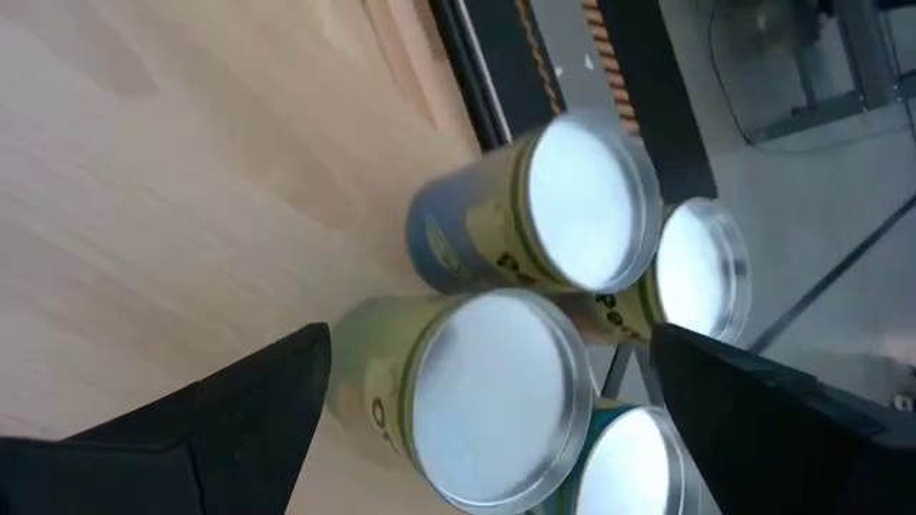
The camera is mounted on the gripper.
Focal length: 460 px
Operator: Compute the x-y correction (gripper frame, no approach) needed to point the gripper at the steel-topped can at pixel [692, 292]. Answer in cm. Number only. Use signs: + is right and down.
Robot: [9.4, 2.9]
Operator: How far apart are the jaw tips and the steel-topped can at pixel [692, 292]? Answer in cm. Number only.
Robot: 13.3
